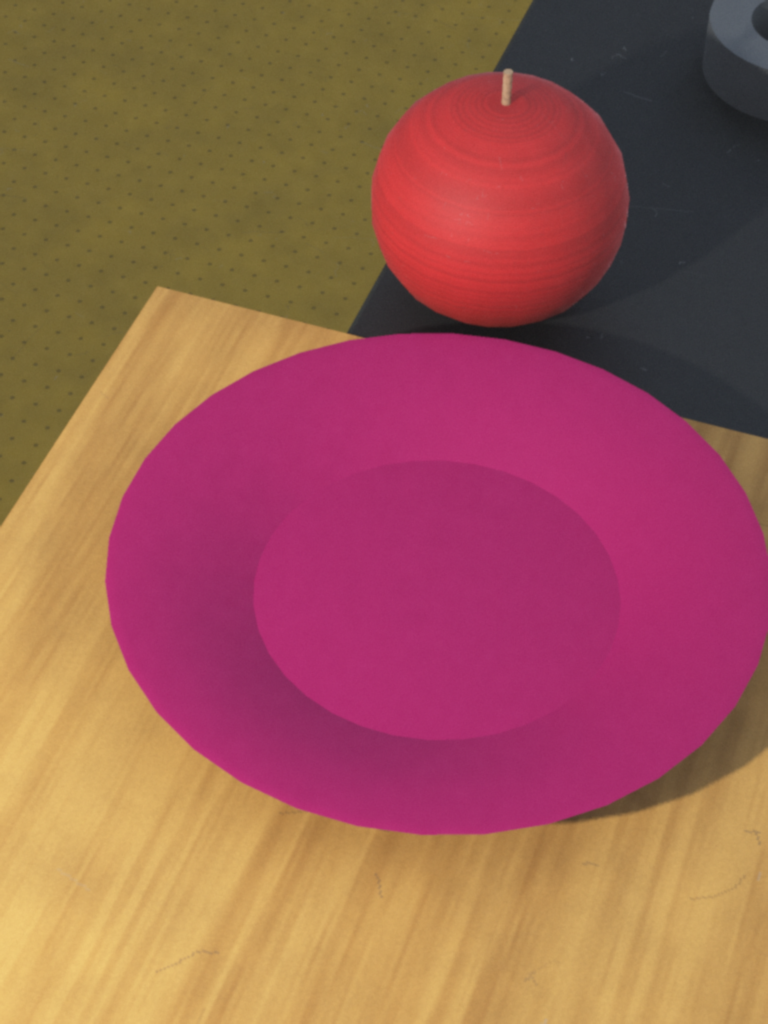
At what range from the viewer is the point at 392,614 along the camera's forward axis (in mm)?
522

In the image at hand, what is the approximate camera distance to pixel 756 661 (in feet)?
1.629

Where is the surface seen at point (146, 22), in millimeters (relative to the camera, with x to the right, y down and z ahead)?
(-211, -435, 1849)

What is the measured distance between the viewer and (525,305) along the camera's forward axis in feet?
1.878

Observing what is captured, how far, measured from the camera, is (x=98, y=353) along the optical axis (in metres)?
1.556

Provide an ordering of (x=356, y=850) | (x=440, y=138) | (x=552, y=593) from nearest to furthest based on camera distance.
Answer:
(x=356, y=850)
(x=552, y=593)
(x=440, y=138)

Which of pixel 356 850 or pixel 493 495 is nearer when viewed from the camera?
pixel 356 850

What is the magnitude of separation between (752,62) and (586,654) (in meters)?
0.241

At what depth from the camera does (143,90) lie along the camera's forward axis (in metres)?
1.780

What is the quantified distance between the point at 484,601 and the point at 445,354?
0.080 m

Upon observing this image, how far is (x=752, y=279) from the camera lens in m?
0.619

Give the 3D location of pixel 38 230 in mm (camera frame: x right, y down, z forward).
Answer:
(-274, -223, 1652)

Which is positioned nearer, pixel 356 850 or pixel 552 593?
pixel 356 850

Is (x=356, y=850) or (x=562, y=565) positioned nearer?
(x=356, y=850)

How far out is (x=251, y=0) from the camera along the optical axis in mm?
1875

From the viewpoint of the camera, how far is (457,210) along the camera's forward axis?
0.557m

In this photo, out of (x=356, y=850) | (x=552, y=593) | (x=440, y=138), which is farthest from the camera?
(x=440, y=138)

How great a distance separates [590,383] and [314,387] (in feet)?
0.245

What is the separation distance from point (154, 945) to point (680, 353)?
23.8 cm

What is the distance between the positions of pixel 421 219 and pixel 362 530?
0.088 meters

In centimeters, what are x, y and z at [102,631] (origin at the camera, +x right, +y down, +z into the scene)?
(-7.1, 3.0, 52.2)

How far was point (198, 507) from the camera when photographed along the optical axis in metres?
0.535

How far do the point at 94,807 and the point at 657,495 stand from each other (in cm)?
16.6
